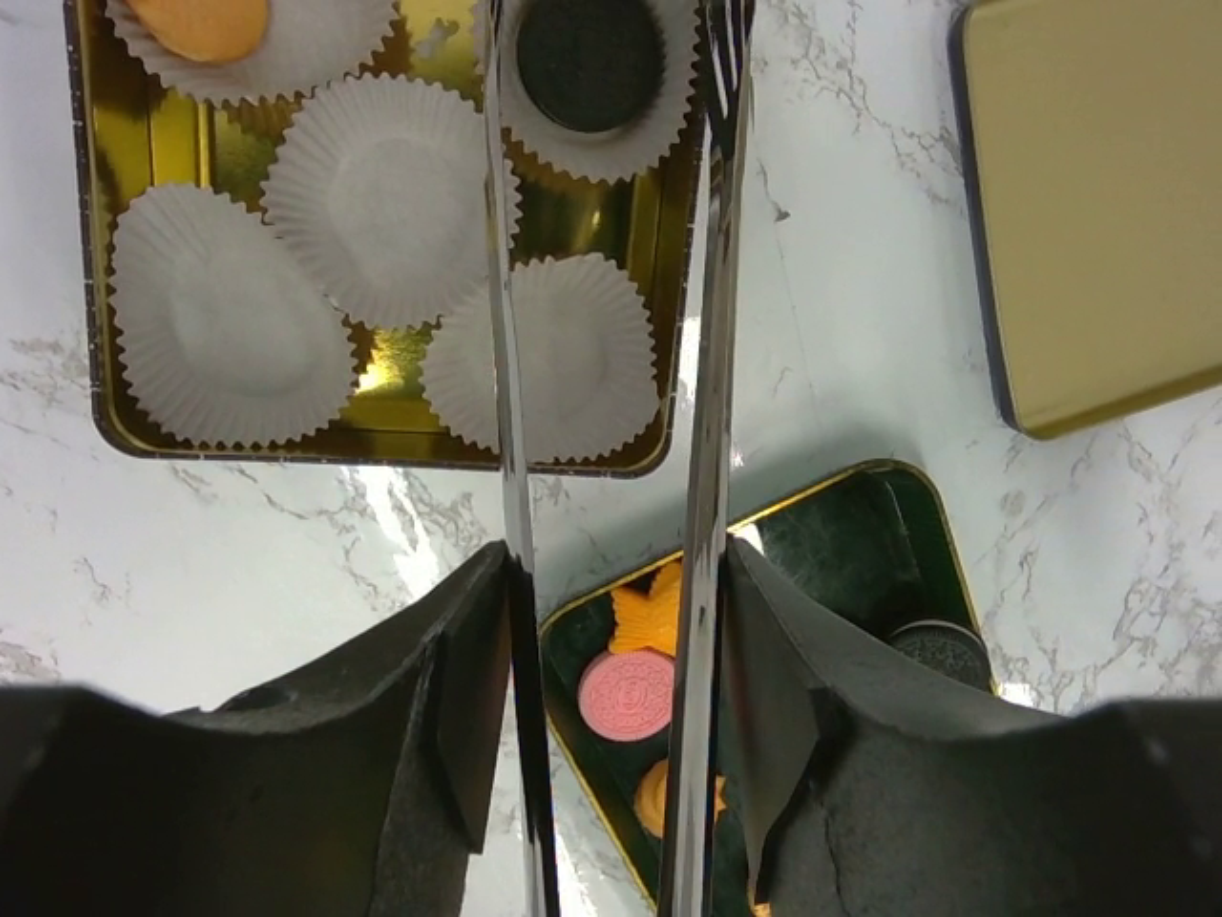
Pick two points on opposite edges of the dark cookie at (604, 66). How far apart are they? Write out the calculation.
Actual size: about 4.5 cm
Opposite edges: (518, 66), (663, 66)
Apparent size = 663 - 518 = 145 px
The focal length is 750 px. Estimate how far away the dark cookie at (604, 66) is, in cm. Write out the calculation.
Depth = focal length * actual size / apparent size = 750 * 4.5 / 145 = 23.3 cm
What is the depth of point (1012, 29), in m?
0.276
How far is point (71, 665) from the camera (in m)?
0.282
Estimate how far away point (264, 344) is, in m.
0.248
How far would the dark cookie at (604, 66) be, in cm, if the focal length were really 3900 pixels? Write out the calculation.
Depth = focal length * actual size / apparent size = 3900 * 4.5 / 145 = 121.0 cm
